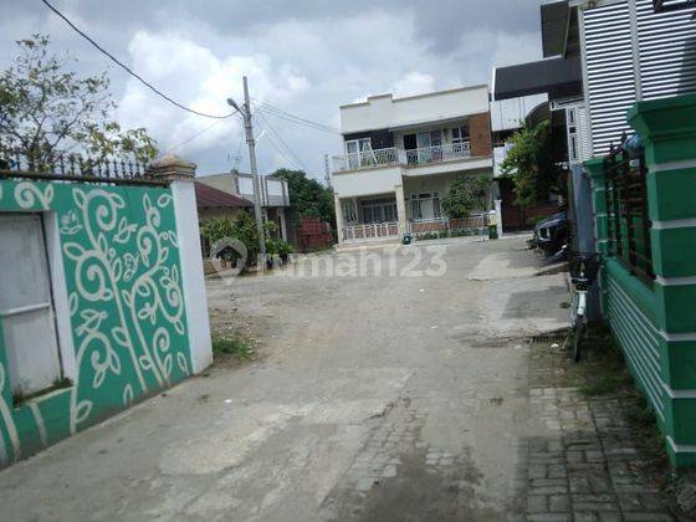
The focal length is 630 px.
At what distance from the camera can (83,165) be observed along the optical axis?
5.87 m

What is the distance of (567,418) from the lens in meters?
4.85

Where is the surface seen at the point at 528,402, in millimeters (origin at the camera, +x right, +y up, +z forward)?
(1521, -1188, 5364)

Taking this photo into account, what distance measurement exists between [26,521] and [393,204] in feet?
92.7

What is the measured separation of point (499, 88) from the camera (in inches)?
1194

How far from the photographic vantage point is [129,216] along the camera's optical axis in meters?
6.37

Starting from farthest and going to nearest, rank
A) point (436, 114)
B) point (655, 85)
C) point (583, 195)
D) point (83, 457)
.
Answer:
point (436, 114) > point (655, 85) > point (583, 195) > point (83, 457)

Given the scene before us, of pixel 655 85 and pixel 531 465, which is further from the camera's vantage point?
pixel 655 85

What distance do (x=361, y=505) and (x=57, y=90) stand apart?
387 inches

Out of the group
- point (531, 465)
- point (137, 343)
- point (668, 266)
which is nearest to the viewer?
point (668, 266)

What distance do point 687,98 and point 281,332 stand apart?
7051mm

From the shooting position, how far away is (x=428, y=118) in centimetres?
2996

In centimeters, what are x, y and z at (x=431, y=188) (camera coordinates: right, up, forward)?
(410, 356, 3105)

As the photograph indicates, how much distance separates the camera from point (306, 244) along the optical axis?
32.4 m

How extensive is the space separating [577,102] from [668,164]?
35.5 ft

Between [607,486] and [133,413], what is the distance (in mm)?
4256

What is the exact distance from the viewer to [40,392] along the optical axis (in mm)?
5221

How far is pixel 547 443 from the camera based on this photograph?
14.5 feet

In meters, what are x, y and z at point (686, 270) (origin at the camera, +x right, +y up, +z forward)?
(1.76, -0.05, 3.33)

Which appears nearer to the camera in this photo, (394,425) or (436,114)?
(394,425)

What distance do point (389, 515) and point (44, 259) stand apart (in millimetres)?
3702

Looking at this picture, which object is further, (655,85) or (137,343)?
(655,85)

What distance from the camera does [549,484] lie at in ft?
12.3
